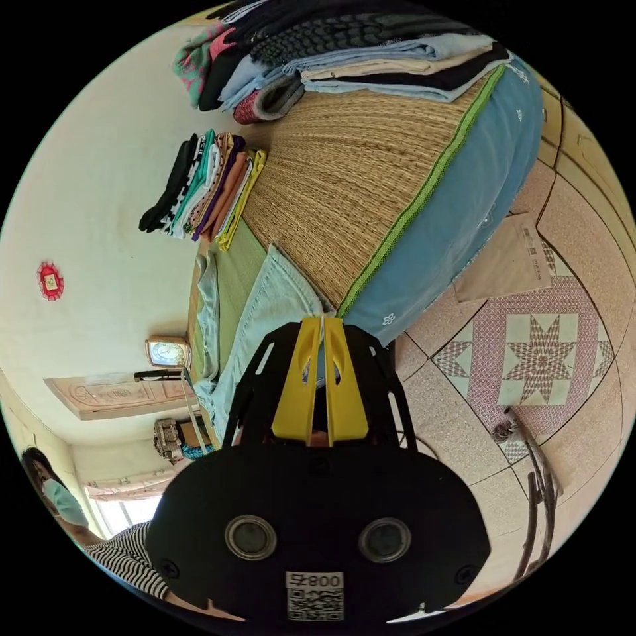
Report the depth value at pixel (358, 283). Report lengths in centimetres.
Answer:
Estimated at 21.2 centimetres.
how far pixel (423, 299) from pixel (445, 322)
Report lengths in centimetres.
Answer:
Looks like 41.3 centimetres.
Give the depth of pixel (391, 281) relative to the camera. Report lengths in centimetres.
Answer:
The camera is 21.3 centimetres from pixel (391, 281).
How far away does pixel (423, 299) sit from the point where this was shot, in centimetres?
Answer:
It's about 28.7 centimetres away.
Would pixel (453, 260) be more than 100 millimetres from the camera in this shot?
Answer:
Yes
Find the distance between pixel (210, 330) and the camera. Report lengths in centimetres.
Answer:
Looks like 68.2 centimetres.
